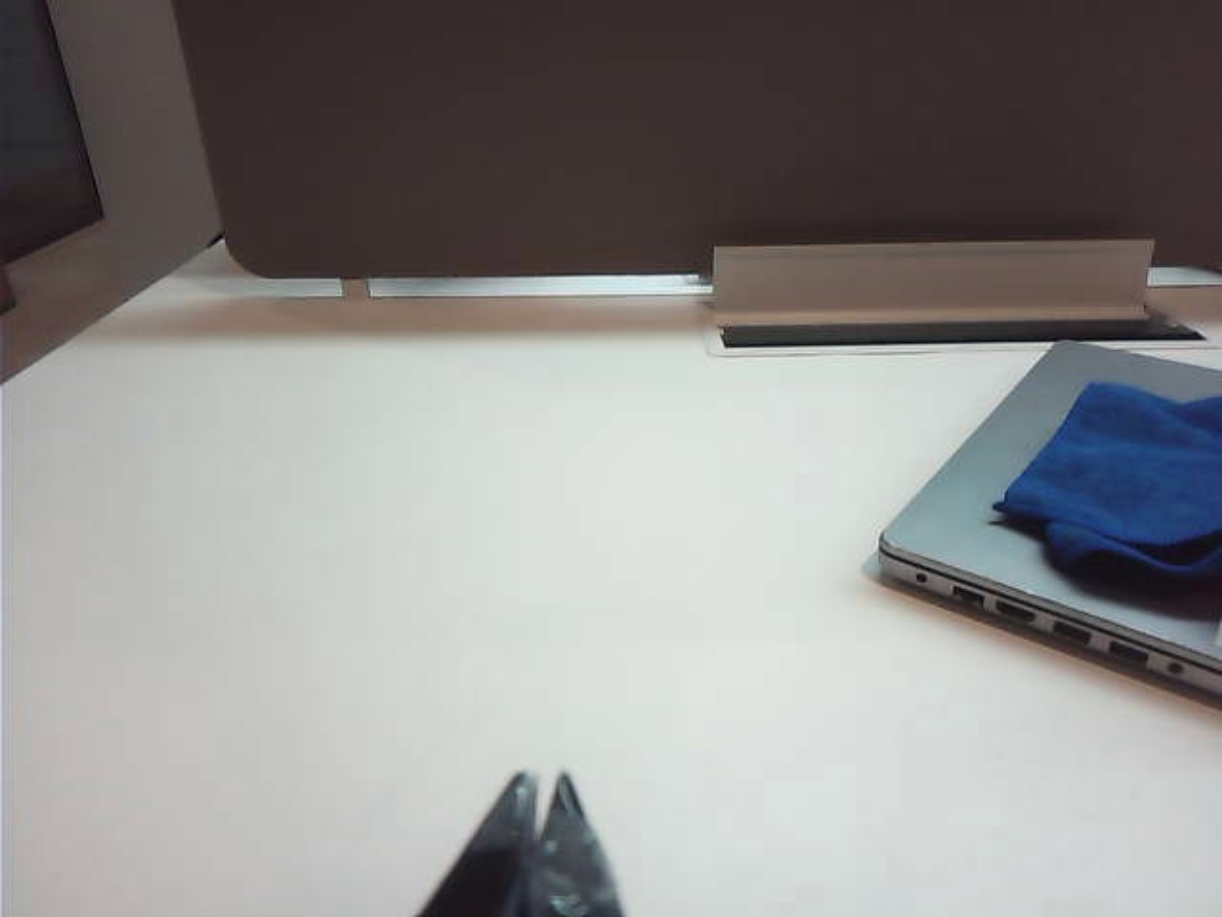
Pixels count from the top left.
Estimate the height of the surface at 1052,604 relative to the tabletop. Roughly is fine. 2 centimeters.
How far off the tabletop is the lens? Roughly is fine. 24 centimeters.
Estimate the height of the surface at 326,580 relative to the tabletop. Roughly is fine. 0 centimeters.
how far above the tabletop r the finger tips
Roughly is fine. 16 centimeters.
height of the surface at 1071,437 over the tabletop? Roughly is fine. 4 centimeters.
